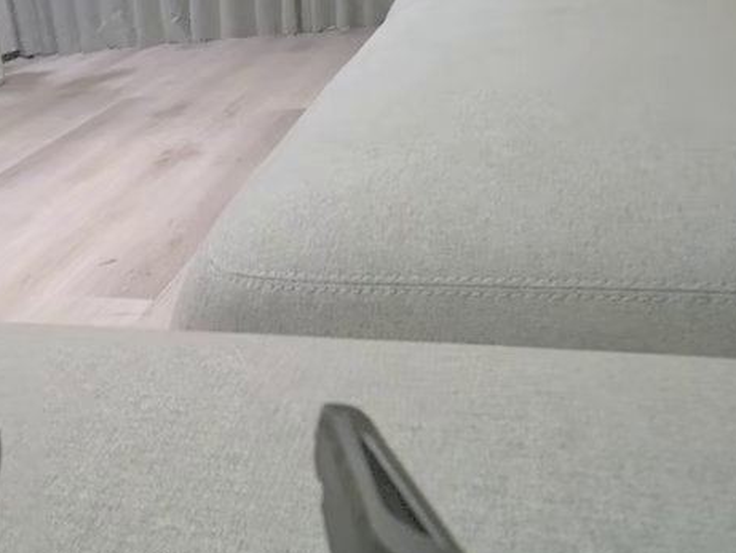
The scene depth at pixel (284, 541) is 20 centimetres.
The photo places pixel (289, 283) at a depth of 48 centimetres.
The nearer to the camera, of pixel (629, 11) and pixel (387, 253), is pixel (387, 253).
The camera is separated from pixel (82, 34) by 370 centimetres.
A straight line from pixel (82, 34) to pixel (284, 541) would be 395 centimetres long.
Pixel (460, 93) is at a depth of 70 centimetres.
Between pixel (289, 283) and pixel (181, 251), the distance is 95 centimetres.
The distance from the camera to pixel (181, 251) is 138 centimetres.
